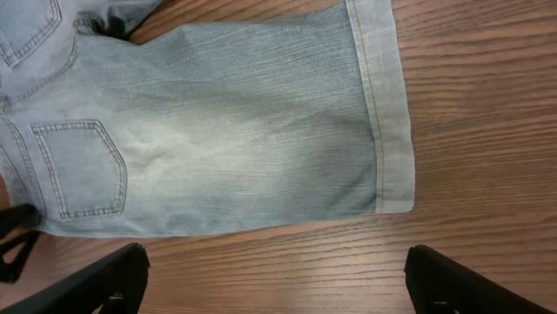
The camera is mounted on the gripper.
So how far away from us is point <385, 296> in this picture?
Its depth is about 29.9 cm.

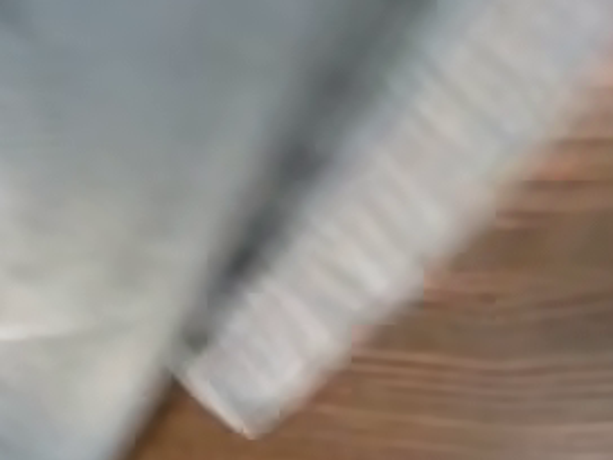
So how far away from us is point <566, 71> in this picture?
Its depth is about 17.4 cm.

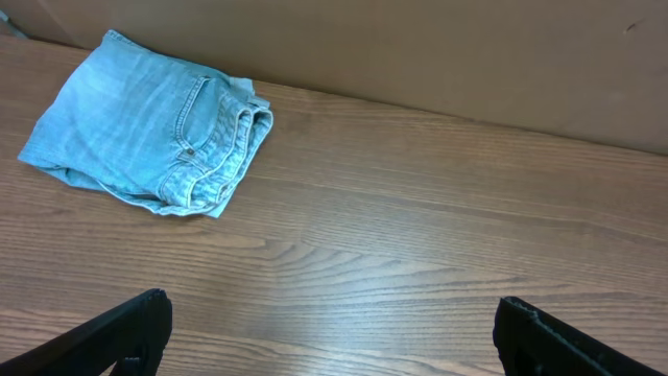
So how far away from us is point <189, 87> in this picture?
Its depth is about 45.4 cm.

